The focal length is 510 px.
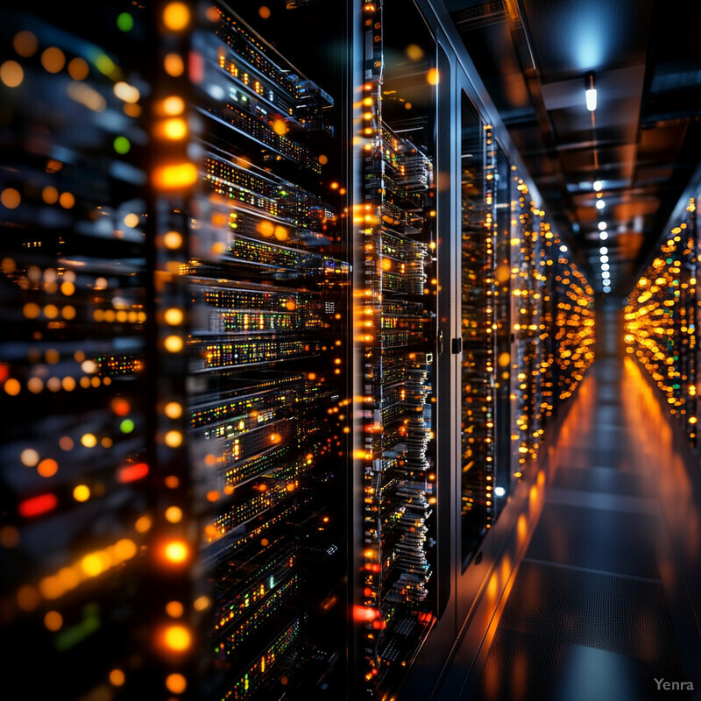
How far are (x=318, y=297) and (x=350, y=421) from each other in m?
0.31

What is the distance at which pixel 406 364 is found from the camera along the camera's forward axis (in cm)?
178

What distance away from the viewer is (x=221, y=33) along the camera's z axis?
960 mm

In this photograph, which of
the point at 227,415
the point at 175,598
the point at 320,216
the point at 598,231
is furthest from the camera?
the point at 598,231

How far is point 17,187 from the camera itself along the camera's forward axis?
2.14 feet

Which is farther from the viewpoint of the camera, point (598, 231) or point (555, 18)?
point (598, 231)

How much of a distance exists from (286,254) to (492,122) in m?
2.22

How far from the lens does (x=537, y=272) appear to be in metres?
4.55

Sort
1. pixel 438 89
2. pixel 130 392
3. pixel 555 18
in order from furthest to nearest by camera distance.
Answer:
pixel 555 18
pixel 438 89
pixel 130 392

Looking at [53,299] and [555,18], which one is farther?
[555,18]

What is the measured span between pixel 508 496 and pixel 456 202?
1.97 m

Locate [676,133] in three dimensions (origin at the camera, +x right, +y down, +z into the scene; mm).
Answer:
(2649, -1765, 4121)

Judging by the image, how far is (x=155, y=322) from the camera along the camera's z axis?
614mm

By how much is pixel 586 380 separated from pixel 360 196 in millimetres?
12868

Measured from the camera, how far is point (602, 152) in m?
4.50

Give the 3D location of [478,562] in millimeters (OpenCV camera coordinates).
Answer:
(627, 1033, 2473)

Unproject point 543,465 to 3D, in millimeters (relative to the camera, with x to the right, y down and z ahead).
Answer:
(1837, 1096, 4816)

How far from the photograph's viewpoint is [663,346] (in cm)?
776

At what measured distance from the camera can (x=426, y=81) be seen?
1.83 metres

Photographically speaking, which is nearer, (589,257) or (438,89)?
(438,89)

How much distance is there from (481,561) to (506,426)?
1.06 metres

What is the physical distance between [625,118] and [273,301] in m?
3.76

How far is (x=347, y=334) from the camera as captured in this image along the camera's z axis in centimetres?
120
